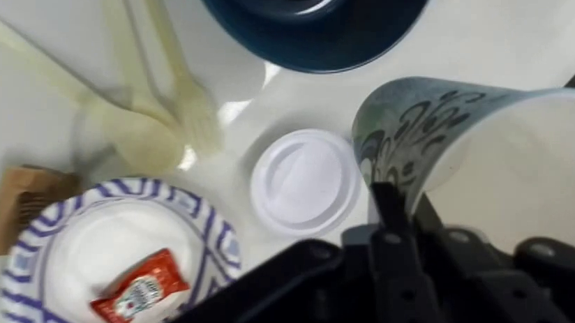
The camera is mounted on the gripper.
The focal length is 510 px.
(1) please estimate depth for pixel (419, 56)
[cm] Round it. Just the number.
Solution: 42
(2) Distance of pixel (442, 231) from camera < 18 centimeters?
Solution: Yes
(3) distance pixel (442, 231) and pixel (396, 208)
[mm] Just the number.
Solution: 19
